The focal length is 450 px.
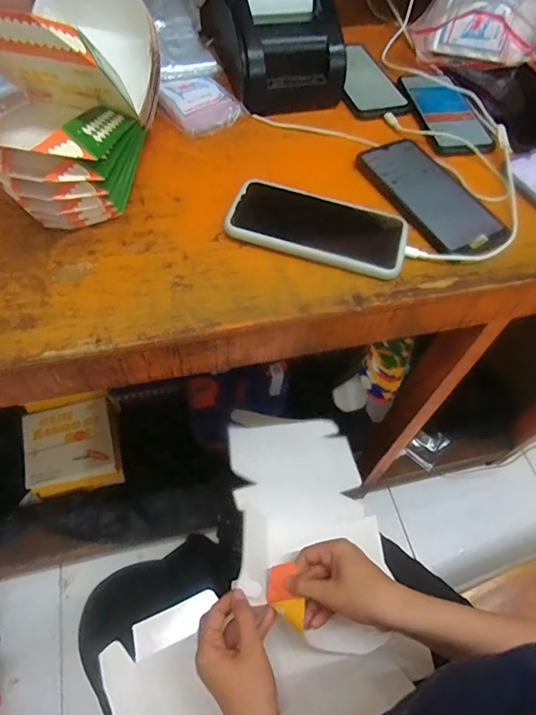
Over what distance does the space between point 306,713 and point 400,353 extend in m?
0.741

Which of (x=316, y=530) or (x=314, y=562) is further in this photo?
(x=316, y=530)

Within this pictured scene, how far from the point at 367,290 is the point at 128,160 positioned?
26.9 centimetres

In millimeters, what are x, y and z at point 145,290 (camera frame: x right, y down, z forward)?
(-108, -59, 399)

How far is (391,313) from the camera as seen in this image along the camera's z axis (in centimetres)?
42.5

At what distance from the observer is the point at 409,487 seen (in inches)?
45.80

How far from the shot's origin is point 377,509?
1.146m

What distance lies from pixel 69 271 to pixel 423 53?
0.601m

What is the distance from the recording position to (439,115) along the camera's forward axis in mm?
597

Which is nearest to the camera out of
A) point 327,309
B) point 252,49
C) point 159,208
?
point 327,309

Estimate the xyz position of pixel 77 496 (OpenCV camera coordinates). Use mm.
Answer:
(-404, 295, 958)

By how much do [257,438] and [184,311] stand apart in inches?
11.63

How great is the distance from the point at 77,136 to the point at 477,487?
3.875ft

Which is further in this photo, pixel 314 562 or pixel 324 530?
pixel 324 530

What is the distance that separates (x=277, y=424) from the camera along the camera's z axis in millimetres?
672

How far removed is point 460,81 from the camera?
63.7 cm

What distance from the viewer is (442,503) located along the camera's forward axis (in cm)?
115.9

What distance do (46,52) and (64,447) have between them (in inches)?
31.66

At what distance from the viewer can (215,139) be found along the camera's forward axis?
1.709ft

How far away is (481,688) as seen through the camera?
10.41 inches

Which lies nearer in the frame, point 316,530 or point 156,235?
point 156,235

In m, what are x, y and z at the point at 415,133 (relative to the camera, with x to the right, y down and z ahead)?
(0.180, -0.274, 0.551)

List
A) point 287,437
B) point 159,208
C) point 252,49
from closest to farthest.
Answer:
point 159,208, point 252,49, point 287,437
